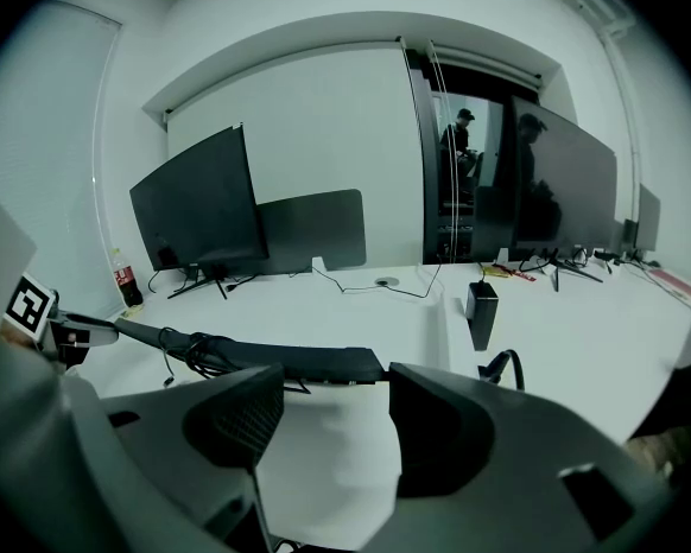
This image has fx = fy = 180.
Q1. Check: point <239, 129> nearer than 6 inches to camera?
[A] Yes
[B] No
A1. B

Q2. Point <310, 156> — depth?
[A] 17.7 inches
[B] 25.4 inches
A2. B

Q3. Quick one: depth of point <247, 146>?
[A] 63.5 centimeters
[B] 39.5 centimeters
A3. A

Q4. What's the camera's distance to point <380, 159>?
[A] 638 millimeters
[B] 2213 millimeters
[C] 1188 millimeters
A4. A

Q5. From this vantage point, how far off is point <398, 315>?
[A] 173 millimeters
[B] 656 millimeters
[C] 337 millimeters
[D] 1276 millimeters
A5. C

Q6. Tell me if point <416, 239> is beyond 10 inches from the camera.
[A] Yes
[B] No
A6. A

